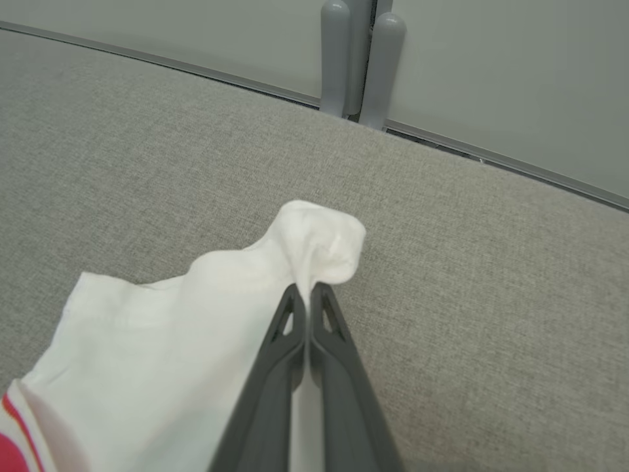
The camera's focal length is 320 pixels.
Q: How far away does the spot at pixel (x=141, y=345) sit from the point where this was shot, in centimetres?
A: Approximately 11.9cm.
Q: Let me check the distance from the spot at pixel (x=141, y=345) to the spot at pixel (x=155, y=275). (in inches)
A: Approximately 1.3in.
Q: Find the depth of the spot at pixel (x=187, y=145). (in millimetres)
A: Approximately 182mm.
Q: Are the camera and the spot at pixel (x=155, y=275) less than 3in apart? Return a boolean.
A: False
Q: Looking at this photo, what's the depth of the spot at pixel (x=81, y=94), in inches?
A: Approximately 8.6in.
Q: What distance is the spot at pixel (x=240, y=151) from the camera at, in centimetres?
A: Approximately 17.8cm.
